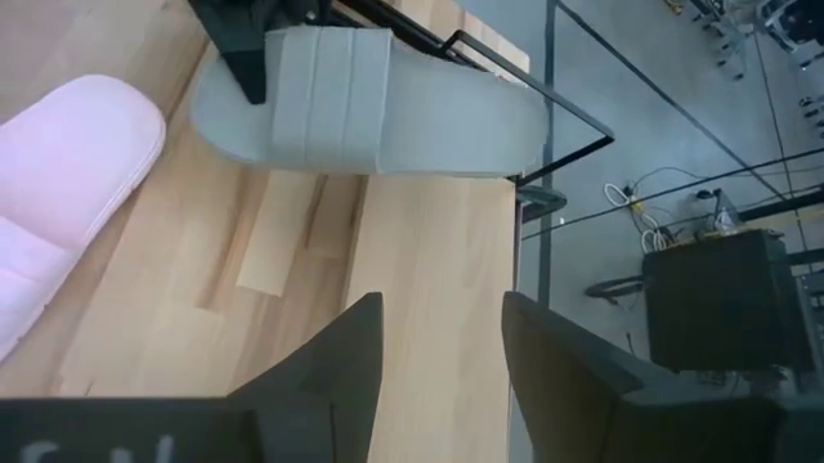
In the photo, is the grey slide at (374, 109) further right or further left than the pale pink slide at (81, 143)?
1) left 2) right
2
Will the fingertips go beyond the pale pink slide at (81, 143) if the gripper is pushed forward 10cm?
1) No 2) Yes
1
Which vertical direction in image space decreases the gripper's distance from the pale pink slide at (81, 143)?
1) down 2) up
2
